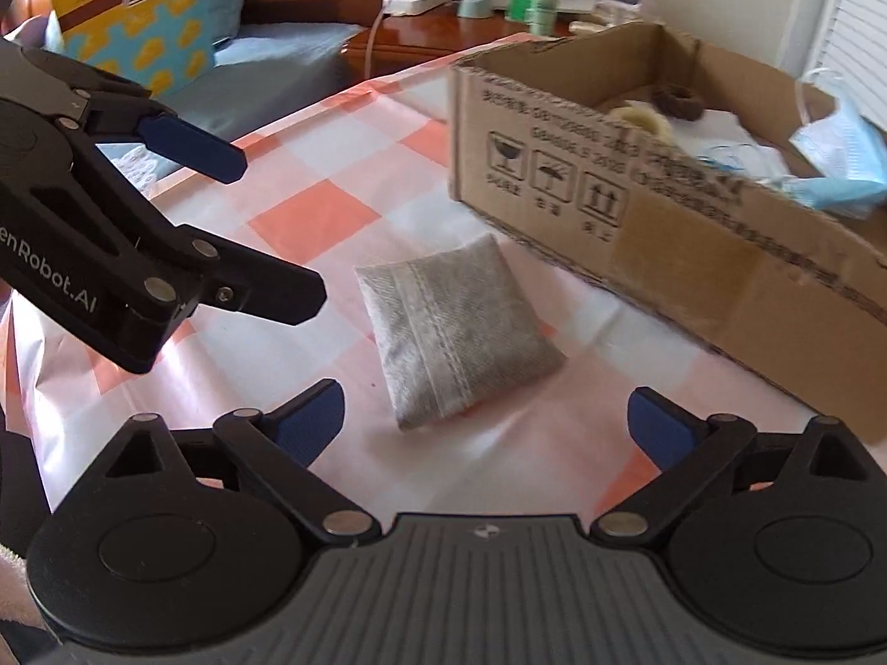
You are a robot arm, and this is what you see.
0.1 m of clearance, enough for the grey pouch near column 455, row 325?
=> Yep.
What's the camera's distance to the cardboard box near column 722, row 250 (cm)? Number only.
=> 15.6
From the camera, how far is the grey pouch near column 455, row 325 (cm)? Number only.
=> 17.3
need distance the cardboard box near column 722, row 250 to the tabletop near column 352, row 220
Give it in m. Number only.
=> 0.178
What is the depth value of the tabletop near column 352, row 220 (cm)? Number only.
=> 23.8
